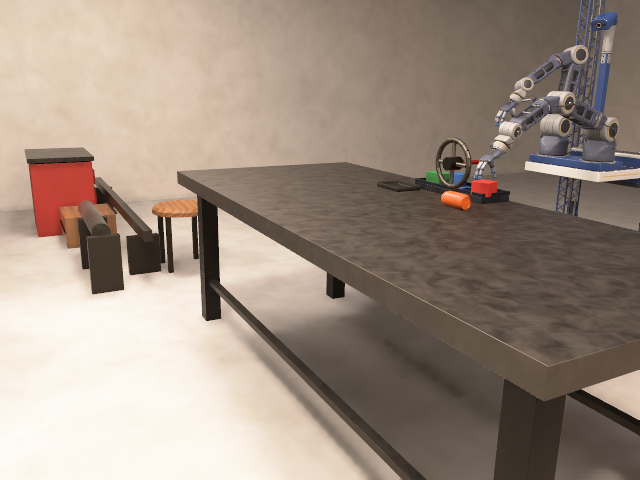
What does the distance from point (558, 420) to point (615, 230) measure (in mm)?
1039

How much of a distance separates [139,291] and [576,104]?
110.94 inches

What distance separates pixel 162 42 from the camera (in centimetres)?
644.2

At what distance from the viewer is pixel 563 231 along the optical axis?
197.0cm

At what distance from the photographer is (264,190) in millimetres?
2662

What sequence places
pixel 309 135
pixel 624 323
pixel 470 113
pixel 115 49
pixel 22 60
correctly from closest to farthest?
pixel 624 323, pixel 22 60, pixel 115 49, pixel 309 135, pixel 470 113

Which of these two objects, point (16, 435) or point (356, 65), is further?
point (356, 65)

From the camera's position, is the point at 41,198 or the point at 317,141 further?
the point at 317,141

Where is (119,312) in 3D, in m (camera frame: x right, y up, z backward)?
(-1.207, -0.436, -3.448)

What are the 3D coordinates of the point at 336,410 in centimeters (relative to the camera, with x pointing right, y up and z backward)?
(5.8, -59.8, -201.1)

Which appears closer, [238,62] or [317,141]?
[238,62]

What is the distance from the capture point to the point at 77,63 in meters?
6.096

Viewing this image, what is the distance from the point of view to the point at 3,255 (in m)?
4.551

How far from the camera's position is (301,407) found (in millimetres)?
2455

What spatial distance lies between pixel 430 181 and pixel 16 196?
5.057 metres

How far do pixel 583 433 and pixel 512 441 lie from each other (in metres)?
1.302

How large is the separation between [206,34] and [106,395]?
16.893 feet

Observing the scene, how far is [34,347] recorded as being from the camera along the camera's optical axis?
2976 mm

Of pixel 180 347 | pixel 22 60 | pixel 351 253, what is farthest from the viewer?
pixel 22 60

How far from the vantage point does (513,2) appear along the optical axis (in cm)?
861.4

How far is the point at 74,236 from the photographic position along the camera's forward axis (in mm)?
4761

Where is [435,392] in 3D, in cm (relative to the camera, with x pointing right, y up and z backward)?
(52.3, -69.0, -259.3)

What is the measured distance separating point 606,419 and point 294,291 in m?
2.034
